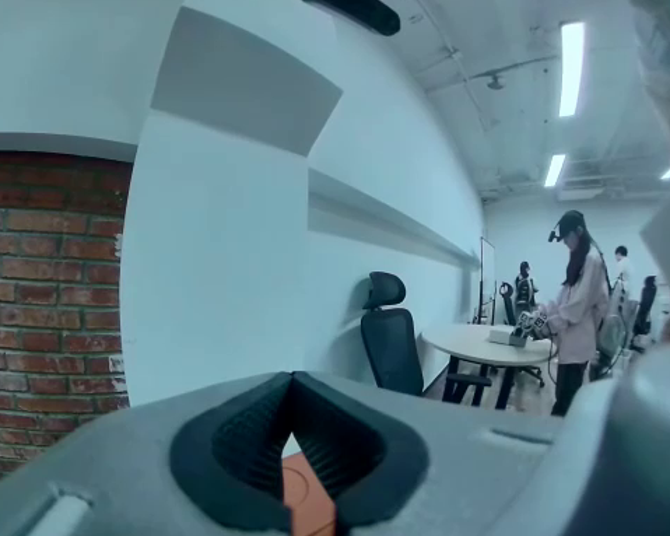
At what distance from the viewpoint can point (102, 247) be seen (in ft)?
1.032

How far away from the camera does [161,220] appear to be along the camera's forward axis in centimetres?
29.3

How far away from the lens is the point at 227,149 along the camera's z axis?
0.379 metres

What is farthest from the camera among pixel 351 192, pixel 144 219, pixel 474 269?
pixel 474 269

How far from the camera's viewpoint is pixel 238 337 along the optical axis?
40.0 cm

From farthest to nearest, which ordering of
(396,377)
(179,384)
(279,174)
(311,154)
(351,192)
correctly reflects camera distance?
(396,377) → (351,192) → (311,154) → (279,174) → (179,384)

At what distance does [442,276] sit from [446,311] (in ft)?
1.343

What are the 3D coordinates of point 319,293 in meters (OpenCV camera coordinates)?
(-0.058, 0.097, 0.806)

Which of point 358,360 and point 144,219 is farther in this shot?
point 358,360

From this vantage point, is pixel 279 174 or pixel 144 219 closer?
pixel 144 219

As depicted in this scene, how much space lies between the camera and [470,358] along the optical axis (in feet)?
3.325

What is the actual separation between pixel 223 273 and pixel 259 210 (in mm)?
163

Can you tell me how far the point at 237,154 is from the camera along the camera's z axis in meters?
0.396

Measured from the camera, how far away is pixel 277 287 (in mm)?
472

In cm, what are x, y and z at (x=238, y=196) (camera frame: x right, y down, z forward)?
(-19.9, -15.4, 40.1)

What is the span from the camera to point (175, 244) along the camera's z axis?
1.022ft

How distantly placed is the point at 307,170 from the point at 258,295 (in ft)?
1.177

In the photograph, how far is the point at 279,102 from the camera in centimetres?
39.2

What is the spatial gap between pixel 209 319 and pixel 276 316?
156 millimetres

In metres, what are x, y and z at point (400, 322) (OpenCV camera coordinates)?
(0.350, 0.283, 1.097)

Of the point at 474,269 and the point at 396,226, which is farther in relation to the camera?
the point at 474,269

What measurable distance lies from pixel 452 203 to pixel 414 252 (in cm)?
76.7

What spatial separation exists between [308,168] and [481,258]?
261.8 centimetres
